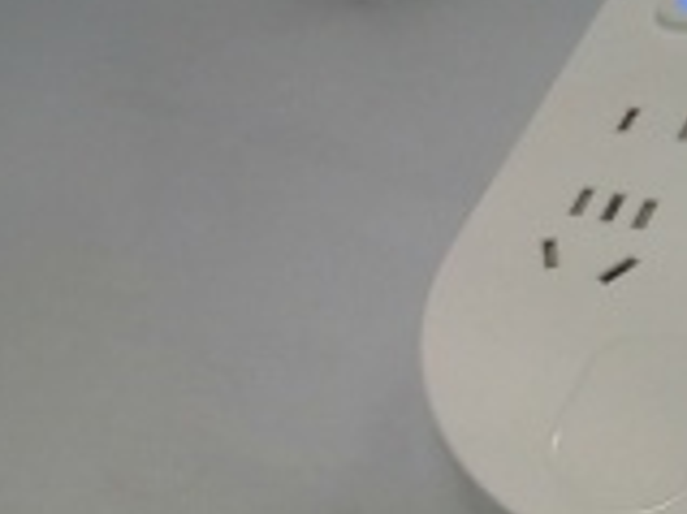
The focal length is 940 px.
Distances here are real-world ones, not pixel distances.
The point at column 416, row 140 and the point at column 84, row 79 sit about 14.0 cm from each other.
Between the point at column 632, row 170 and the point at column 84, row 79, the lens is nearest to the point at column 632, row 170.
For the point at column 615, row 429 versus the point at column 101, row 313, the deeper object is the point at column 101, row 313.
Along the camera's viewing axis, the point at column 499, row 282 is 18.4 cm out.
